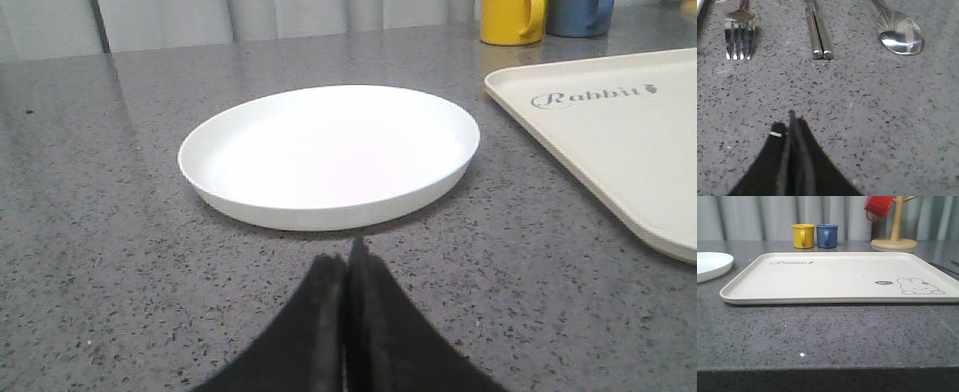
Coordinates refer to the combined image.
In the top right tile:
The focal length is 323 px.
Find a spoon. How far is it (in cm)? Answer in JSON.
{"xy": [888, 16], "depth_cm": 29.4}
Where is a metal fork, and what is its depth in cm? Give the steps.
Location: (741, 20)
Endpoints: (728, 13), (754, 13)
Apparent size = 754 - 728 = 26 px
Real size ≈ 2.0 cm
Distance from the camera = focal length × real size / apparent size = 323 × 2.0 / 26 = 24.8 cm
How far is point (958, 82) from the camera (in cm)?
22.4
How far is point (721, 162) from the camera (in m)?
0.161
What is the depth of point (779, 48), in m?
0.248
